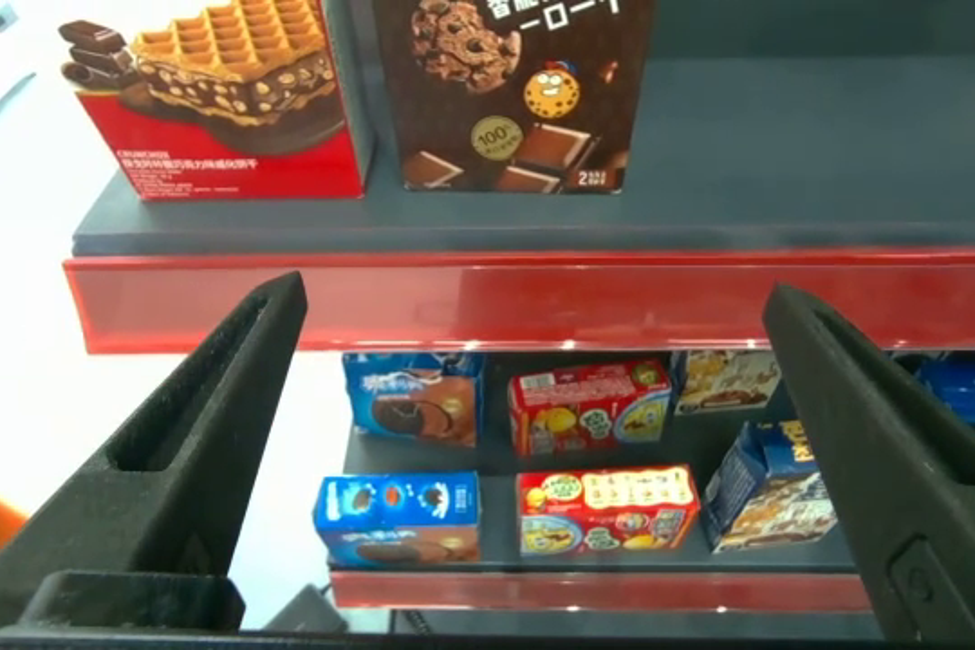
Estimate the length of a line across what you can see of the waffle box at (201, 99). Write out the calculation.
Real size ≈ 9.4 cm
Endpoints: (82, 101), (344, 98)
Apparent size = √((344 - 82)² + (101 - 98)²) = 262 px
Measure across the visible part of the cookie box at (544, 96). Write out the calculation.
Real size ≈ 8.7 cm
Endpoints: (389, 96), (638, 96)
Apparent size = 638 - 389 = 249 px
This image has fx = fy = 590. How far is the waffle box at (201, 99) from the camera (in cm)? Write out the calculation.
Depth = focal length · real size / apparent size = 590 · 9.4 / 262 = 21.2 cm
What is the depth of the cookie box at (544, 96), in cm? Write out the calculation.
Depth = focal length · real size / apparent size = 590 · 8.7 / 249 = 20.6 cm
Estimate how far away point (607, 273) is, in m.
0.221
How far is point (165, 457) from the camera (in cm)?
8.3
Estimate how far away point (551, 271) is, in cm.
22.1
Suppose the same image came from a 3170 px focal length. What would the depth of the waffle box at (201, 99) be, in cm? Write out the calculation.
Depth = focal length · real size / apparent size = 3170 · 9.4 / 262 = 113.7 cm
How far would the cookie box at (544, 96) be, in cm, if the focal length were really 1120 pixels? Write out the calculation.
Depth = focal length · real size / apparent size = 1120 · 8.7 / 249 = 39.1 cm
